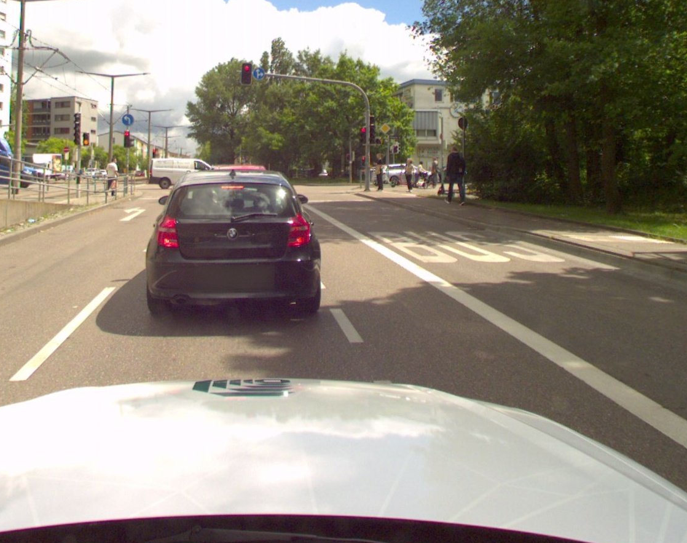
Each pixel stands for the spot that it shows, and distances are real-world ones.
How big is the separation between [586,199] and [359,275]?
47.0 ft

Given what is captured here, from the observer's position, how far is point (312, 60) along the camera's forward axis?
7081cm

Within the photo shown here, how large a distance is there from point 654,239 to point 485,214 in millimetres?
5161

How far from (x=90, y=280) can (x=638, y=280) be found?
6.83 metres

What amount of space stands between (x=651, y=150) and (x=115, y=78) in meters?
42.4

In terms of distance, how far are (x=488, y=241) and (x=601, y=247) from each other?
2082 millimetres

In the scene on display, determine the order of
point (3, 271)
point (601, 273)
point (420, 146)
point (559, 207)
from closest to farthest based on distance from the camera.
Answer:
1. point (3, 271)
2. point (601, 273)
3. point (559, 207)
4. point (420, 146)

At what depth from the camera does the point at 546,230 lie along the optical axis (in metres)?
12.2

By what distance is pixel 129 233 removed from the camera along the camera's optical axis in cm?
1207

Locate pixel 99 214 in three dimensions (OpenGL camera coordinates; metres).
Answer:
(-7.08, 1.51, -16.34)

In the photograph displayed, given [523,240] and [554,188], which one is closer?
[523,240]

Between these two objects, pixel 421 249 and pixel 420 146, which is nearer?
pixel 421 249

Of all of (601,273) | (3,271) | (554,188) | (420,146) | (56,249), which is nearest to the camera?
(3,271)

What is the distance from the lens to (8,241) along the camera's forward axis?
10329mm

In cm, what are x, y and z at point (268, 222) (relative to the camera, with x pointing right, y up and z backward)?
(-71, 43, -541)

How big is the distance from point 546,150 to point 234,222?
21.1 m

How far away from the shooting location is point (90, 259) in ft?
28.9

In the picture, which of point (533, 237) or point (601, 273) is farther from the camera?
point (533, 237)

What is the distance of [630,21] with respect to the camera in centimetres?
1579

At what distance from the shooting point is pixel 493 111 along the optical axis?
68.2 feet

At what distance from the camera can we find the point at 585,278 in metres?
8.26

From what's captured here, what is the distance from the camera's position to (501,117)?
21099mm

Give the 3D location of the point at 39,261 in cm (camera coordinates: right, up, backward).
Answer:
(-464, 9, -855)
